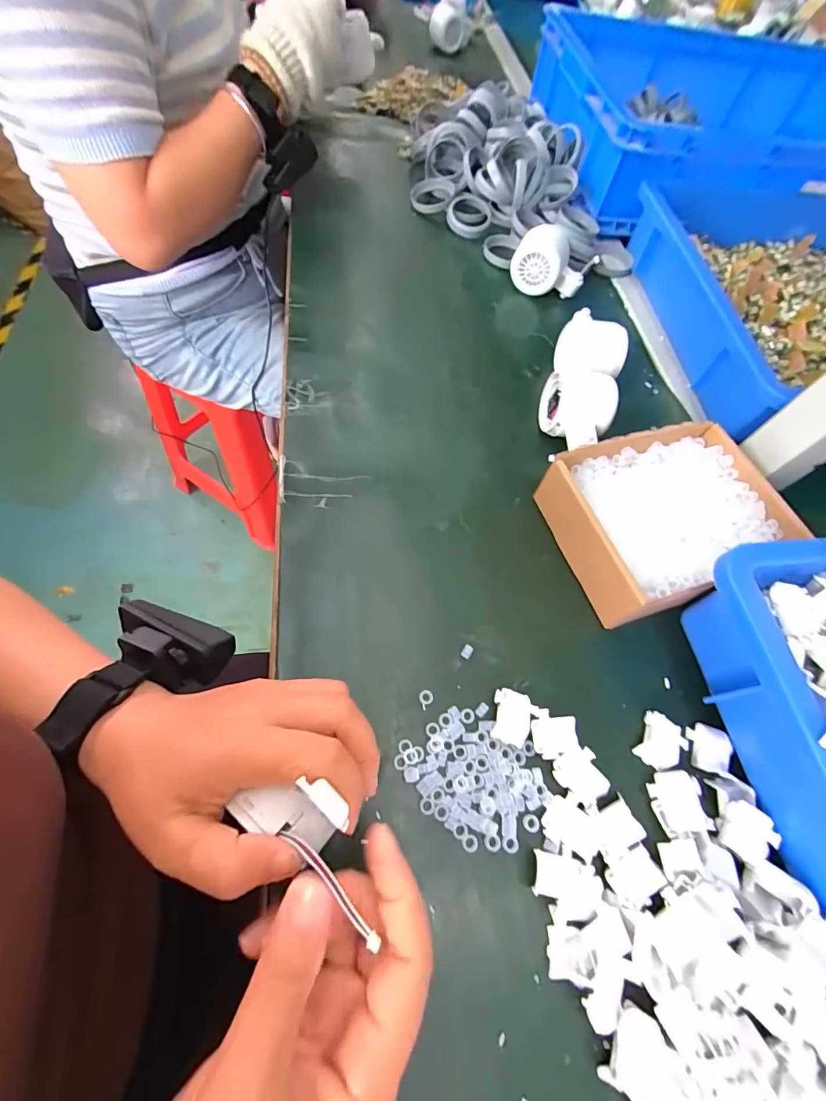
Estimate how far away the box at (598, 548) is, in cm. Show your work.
Edge pixels: (566, 561), (753, 463)
True size ≈ 17.2 cm
Size in the image = √((753 - 566)² + (561 - 463)²) = 211 px
Focal length ≈ 440 px
Distance from the camera = focal length × true size / size in the image = 440 × 17.2 / 211 = 35.9 cm
